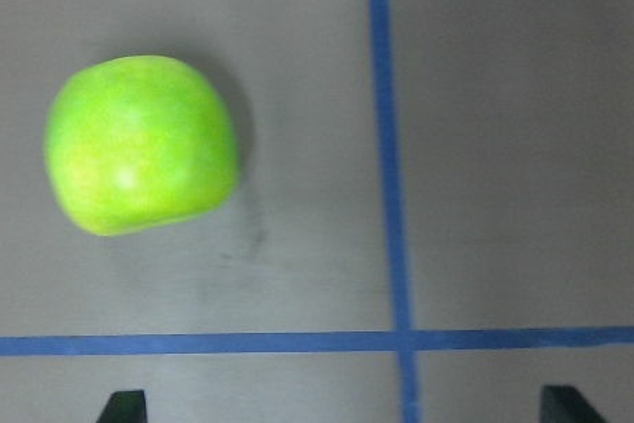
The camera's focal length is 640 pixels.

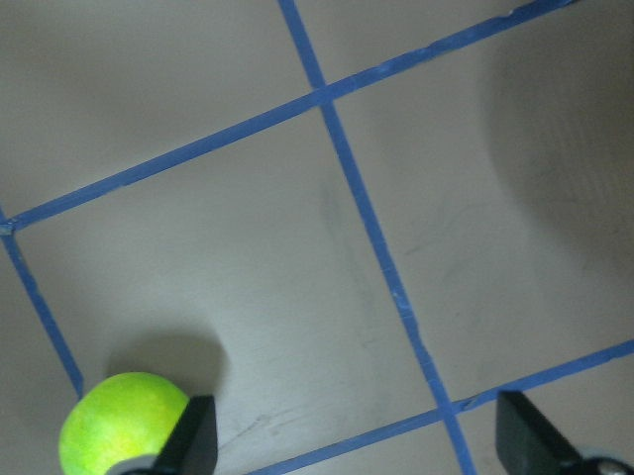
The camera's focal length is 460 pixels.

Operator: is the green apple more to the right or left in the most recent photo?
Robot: Left
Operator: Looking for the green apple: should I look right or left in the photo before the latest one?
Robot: Left
